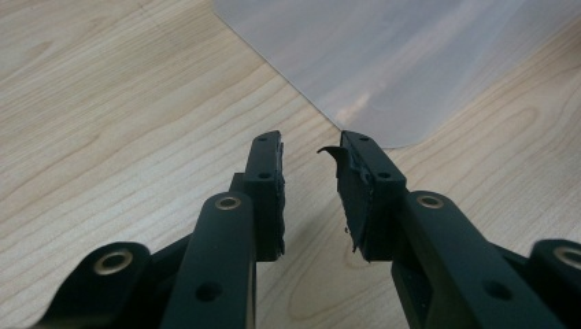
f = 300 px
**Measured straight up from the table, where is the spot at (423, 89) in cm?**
0.0

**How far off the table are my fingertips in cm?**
2.9

